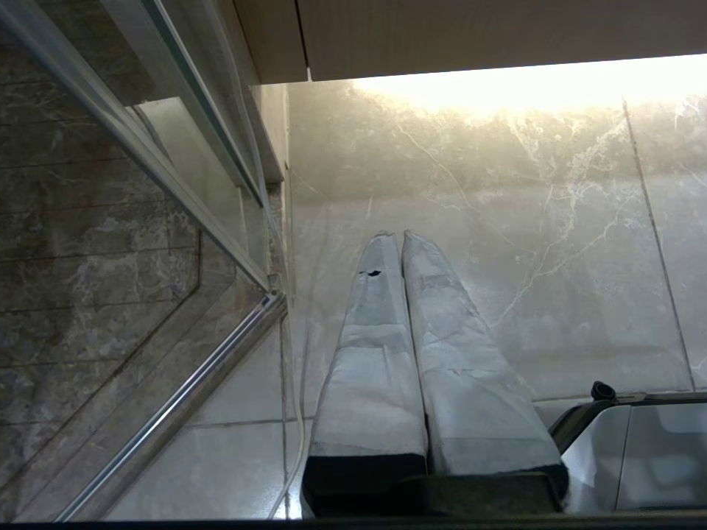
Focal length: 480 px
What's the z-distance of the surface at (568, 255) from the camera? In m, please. 0.706 meters.
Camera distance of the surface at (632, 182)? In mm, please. Somewhere near 735 millimeters.
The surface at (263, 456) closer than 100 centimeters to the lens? Yes.
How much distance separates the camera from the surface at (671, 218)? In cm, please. I'd say 71.8 centimeters.
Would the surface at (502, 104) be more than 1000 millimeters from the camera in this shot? No.
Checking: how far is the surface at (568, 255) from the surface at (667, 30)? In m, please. It comes to 0.303 meters.
